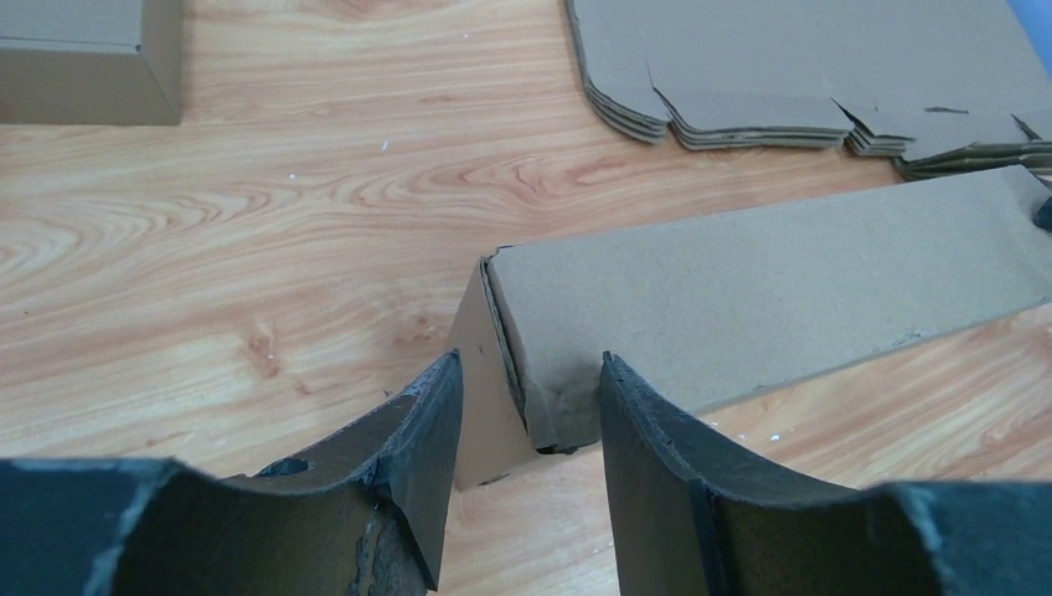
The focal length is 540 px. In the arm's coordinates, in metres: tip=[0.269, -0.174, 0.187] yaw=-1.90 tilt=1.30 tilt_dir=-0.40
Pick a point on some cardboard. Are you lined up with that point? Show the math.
Cardboard: pixel (743, 301)
Where the gripper would land if lowered straight down: (530, 365)
Error right in the picture ≈ 0.070 m
Error up in the picture ≈ 0.026 m
Picture right, in the arm's axes = (cos(yaw), sin(yaw)) = (cos(-1.90), sin(-1.90)) = (-0.323, -0.946)
Picture up, in the arm's axes = (-sin(yaw), cos(yaw)) = (0.946, -0.323)
Move = error right × picture right + error up × picture up = 0.070 × (-0.323, -0.946) + 0.026 × (0.946, -0.323) = (0.002, -0.075) m
Target = tip + move = (0.269, -0.174) + (0.002, -0.075) = (0.271, -0.249) m
Distance to move = √(0.002² + (-0.075)²) = 0.075 m
Lined up (within 0.02 m)? 0.075 ≥ 0.02, so no
